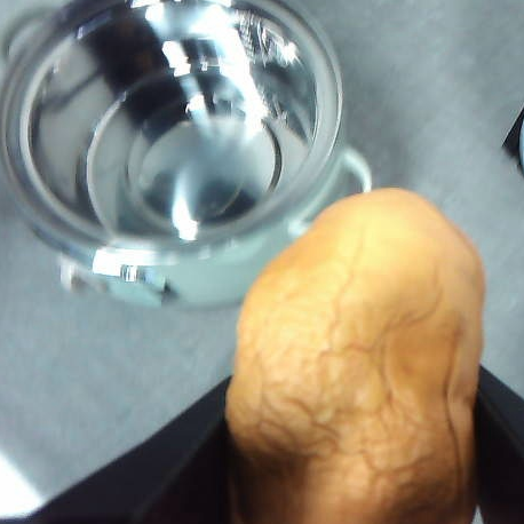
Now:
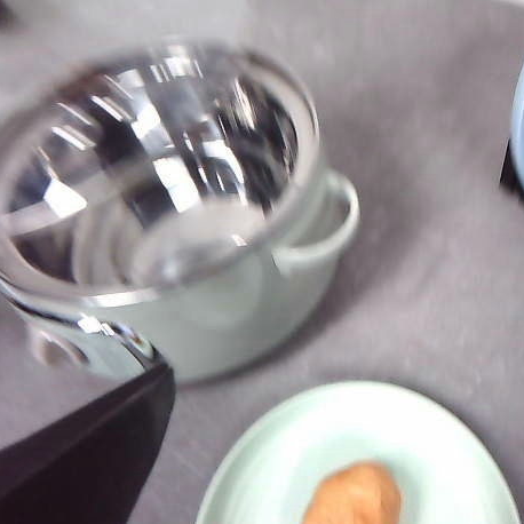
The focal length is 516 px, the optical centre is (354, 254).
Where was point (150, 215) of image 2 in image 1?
[158, 132]
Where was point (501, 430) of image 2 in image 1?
hidden
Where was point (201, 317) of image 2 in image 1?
[220, 270]
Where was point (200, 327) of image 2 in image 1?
[217, 277]
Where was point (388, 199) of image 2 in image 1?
[393, 144]
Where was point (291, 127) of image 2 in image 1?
[314, 82]
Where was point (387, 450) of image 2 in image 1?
hidden
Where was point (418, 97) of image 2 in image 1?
[438, 29]
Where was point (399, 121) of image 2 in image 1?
[415, 55]
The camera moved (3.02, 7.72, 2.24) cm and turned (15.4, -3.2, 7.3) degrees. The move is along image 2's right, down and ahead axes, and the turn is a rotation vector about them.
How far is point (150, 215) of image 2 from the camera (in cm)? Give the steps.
Same point in image 1: (158, 132)
Lens distortion: small
Without the rotation = (158, 132) rotated by (-15.4, 3.2, -7.3) degrees = (189, 296)
Shift in y = 296 - 215 = 81 px
Pixels from centre = 296 - 254 = 42 px
Depth = (focal length · move down - pixels from centre · move ahead) / shift = (516 · 7.72 - 42 · 2.24) / 81 = (3983.52 - 94.08) / 81 = 3889.44 / 81 = 48.0 cm
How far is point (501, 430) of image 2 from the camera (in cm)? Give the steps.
Same point in image 1: hidden, so can't triangulate
Depth by eye ≈ 36.7 cm
